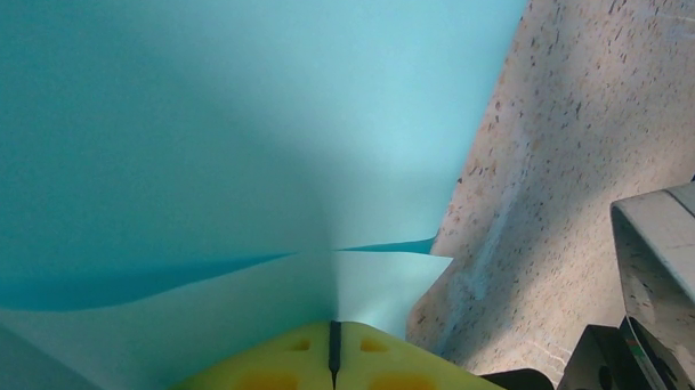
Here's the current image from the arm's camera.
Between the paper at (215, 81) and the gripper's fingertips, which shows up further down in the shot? the gripper's fingertips
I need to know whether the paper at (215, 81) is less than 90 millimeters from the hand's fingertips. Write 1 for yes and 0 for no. 1
